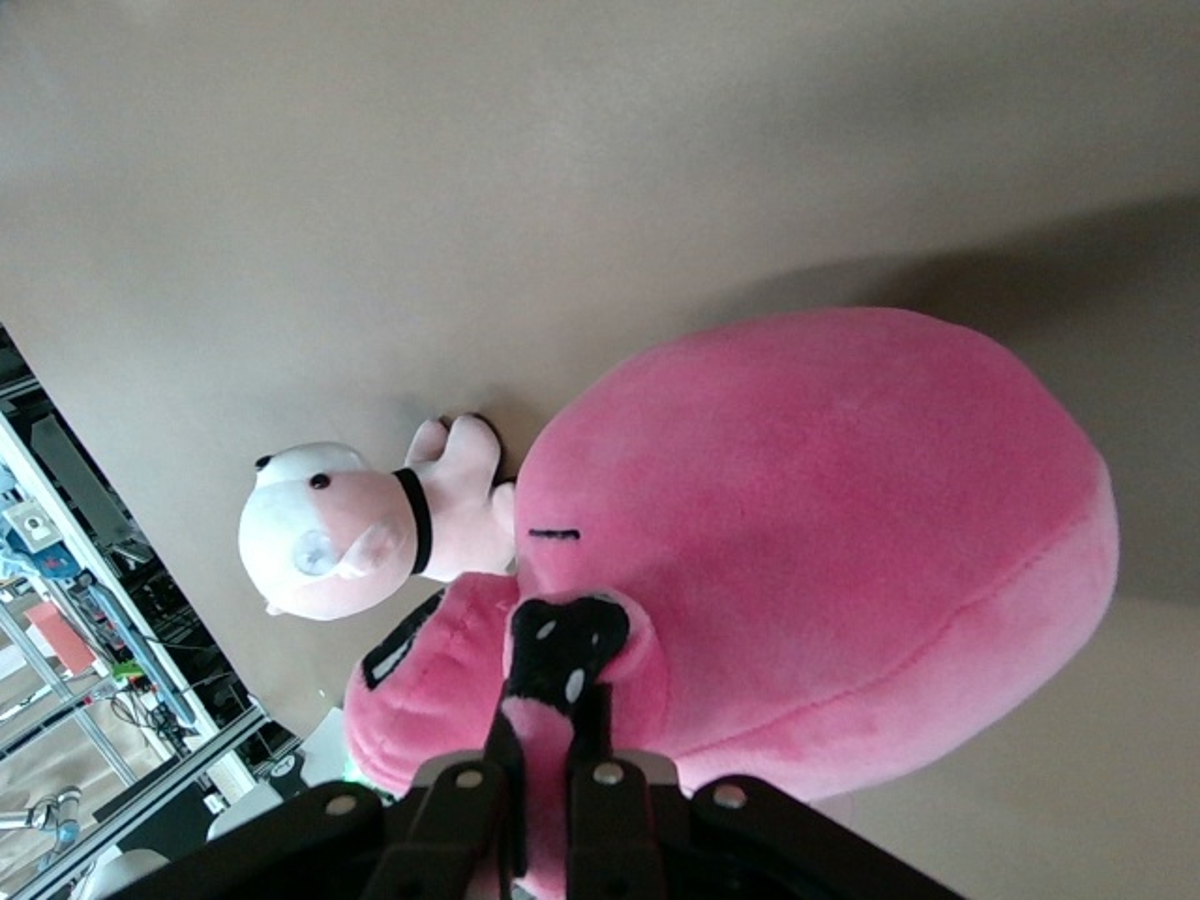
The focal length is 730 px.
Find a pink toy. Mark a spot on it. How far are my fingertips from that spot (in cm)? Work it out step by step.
Where the fingertips would meet: pixel (556, 717), depth ≈ 16.4 cm
Pink toy: pixel (844, 520), depth ≈ 16.9 cm
Forward = object depth - fingertip depth = 16.9 - 16.4 = 0.5 cm
Right of the fingertips ≈ 6.7 cm
Down from the fingertips ≈ -4.4 cm
Straight-line distance = sqrt(forward^2 + right^2 + down^2) = sqrt(0.5^2 + 6.7^2 + (-4.4)^2) = 8.0 cm
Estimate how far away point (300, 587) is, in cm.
42.7
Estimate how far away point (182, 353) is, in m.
0.840
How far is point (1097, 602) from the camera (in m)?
0.179
